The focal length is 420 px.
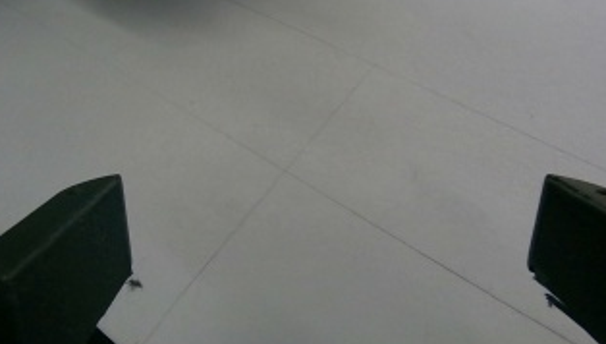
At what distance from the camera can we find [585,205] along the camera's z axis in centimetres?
8.1

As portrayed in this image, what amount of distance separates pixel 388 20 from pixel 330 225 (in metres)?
0.155

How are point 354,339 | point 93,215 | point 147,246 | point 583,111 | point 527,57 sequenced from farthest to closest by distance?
point 527,57 > point 583,111 > point 147,246 > point 354,339 > point 93,215

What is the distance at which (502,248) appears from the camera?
0.647ft

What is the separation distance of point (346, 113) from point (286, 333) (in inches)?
4.84

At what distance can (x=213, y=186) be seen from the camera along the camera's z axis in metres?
0.214

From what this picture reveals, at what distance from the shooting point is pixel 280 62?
0.260 meters

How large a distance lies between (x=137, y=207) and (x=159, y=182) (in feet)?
0.055

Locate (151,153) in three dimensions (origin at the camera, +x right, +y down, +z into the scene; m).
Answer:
(-0.082, -0.010, 0.224)

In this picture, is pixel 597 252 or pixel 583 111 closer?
pixel 597 252

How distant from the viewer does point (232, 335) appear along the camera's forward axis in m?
0.177

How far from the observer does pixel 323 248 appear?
19.7cm

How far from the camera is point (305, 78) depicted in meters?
0.254

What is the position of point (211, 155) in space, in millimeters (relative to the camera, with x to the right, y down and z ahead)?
(-49, -9, 224)

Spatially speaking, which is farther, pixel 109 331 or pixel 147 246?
pixel 147 246

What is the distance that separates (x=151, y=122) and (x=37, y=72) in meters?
0.090

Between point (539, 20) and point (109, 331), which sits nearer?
point (109, 331)

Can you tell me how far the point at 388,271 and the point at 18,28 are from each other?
0.944ft

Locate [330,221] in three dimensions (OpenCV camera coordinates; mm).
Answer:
(13, 24, 204)

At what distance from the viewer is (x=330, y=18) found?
11.13 inches

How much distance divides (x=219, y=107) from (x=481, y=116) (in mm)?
149

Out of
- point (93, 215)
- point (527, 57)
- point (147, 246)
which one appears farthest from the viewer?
point (527, 57)

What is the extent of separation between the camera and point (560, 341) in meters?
0.176
